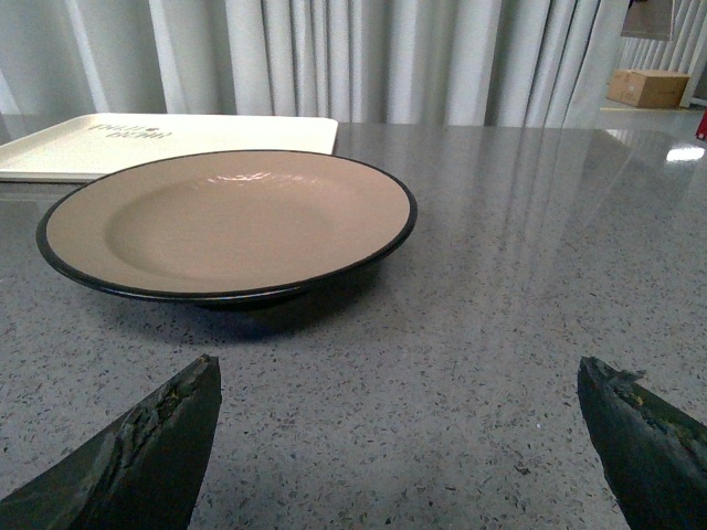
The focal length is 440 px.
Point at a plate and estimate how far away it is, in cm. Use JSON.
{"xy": [222, 215], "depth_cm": 32.7}
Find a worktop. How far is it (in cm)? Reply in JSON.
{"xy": [464, 332], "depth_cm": 24.6}
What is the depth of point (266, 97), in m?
0.68
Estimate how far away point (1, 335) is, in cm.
23.9
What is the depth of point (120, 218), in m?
0.28
